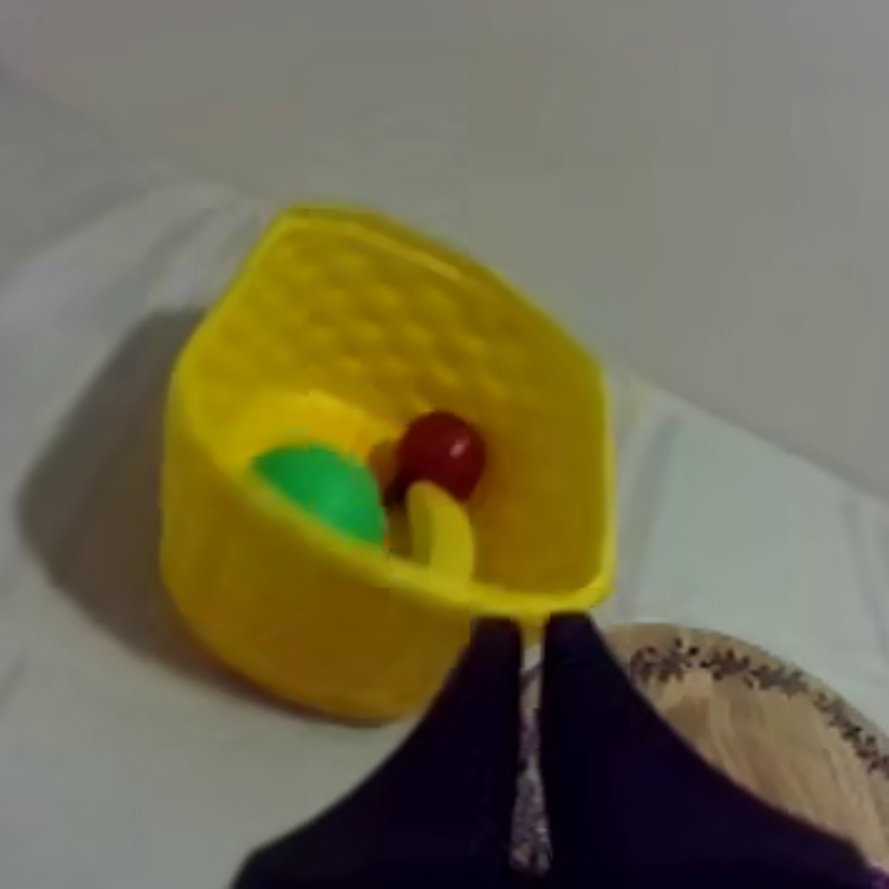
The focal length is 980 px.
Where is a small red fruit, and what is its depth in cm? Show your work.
Location: (440, 453)
Opposite edges: (395, 459), (486, 453)
Apparent span = √((486 − 395)² + (459 − 453)²) = 91 px
Real span ≈ 4.7 cm
Distance from the camera = focal length × real span ÷ apparent span = 980 × 4.7 ÷ 91 = 50.6 cm
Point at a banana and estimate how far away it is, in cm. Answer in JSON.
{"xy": [440, 533], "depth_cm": 45.8}
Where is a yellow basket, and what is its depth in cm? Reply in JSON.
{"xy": [297, 614], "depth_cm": 33.8}
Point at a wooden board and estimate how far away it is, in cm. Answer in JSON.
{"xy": [799, 721], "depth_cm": 50.2}
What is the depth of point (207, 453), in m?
0.318
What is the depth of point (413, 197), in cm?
65.2
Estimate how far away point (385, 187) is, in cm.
65.0
